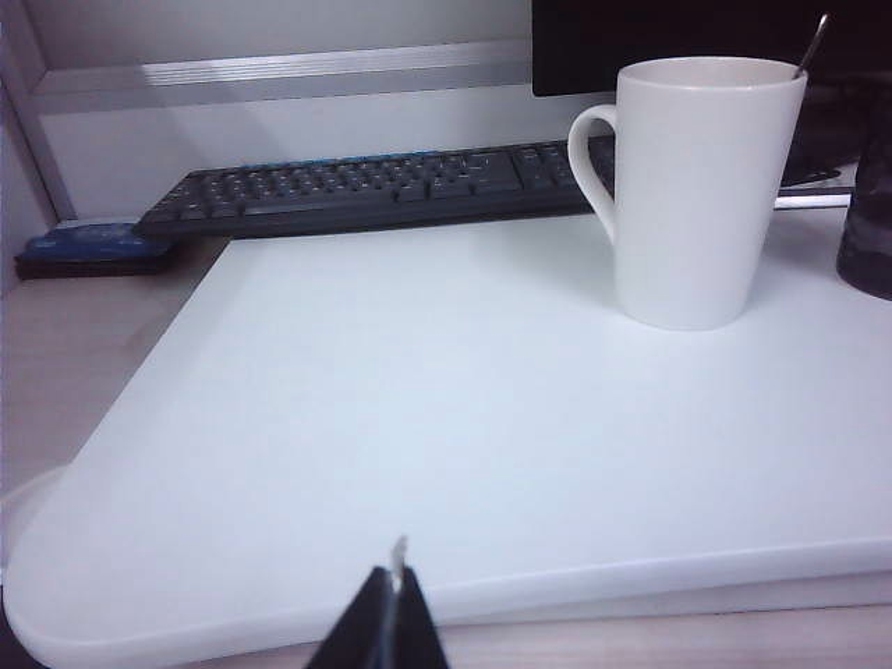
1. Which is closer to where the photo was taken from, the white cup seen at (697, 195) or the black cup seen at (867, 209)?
white cup
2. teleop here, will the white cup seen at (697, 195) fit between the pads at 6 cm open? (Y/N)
N
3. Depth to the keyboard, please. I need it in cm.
49.8
